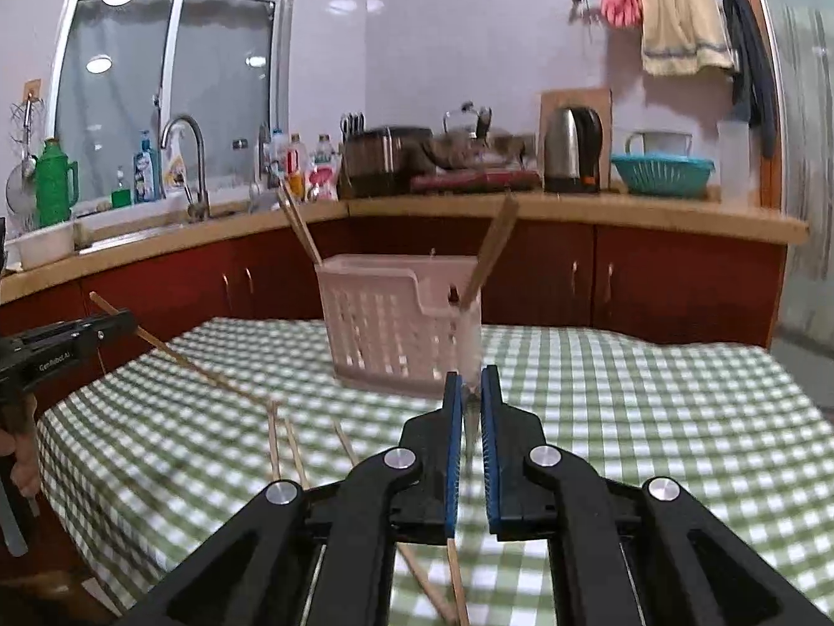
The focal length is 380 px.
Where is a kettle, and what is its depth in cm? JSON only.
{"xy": [572, 141], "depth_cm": 87.0}
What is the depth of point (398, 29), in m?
1.492
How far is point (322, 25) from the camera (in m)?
1.405
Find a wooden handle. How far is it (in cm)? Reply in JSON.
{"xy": [496, 236], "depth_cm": 31.8}
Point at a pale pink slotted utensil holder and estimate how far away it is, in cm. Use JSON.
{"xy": [392, 324], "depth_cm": 39.6}
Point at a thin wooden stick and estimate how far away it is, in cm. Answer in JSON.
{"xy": [448, 614], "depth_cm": 16.5}
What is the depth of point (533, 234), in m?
0.769
